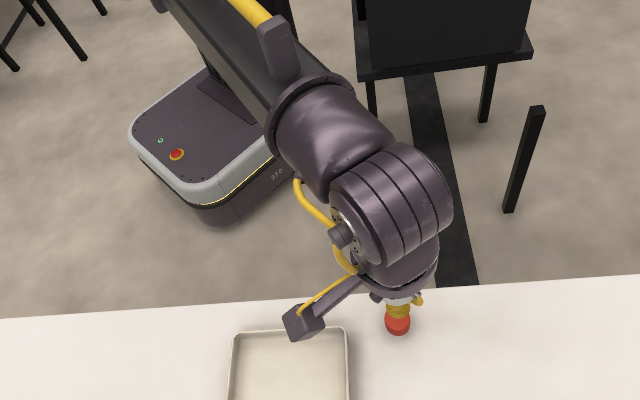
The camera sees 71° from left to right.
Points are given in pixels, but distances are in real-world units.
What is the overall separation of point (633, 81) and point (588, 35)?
0.282 m

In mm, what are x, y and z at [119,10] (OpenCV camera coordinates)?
(-1097, -1037, 2478)

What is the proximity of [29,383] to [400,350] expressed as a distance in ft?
1.456

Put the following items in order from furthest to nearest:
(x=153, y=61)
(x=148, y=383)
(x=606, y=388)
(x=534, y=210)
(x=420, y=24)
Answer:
(x=153, y=61) → (x=534, y=210) → (x=420, y=24) → (x=148, y=383) → (x=606, y=388)

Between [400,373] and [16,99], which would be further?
[16,99]

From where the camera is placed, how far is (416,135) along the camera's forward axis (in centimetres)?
161.8

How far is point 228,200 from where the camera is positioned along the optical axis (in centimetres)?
141.3

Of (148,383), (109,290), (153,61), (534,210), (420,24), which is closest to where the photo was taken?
(148,383)

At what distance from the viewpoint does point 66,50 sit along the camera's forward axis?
2345 mm

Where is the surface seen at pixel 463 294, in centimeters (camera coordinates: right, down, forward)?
(16.3, 10.7, 51.4)

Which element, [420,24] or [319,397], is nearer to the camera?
[319,397]

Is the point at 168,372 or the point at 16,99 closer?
the point at 168,372

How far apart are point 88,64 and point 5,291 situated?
1199 millimetres

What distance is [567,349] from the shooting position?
46.3cm

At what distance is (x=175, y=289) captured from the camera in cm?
144.4

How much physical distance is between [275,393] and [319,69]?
338 mm

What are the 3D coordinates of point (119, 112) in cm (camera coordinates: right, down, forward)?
(-88.1, -38.4, 198.8)

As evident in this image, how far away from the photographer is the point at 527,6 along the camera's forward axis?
1.001 metres

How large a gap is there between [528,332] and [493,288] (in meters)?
0.057

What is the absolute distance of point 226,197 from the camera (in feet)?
4.617

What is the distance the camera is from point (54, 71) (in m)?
2.256

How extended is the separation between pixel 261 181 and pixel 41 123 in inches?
48.56

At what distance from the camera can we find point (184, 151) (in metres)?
1.428
